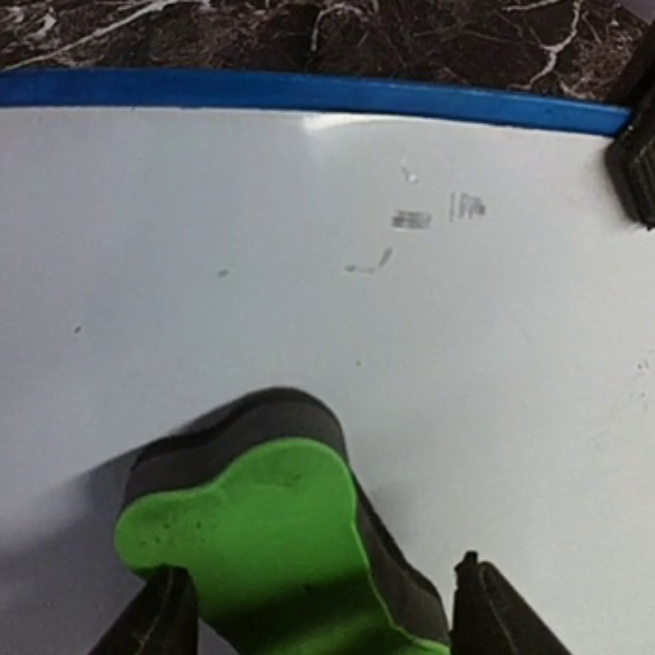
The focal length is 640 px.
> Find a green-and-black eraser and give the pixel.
(279, 545)
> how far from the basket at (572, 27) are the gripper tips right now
I don't see the basket anywhere in the frame.
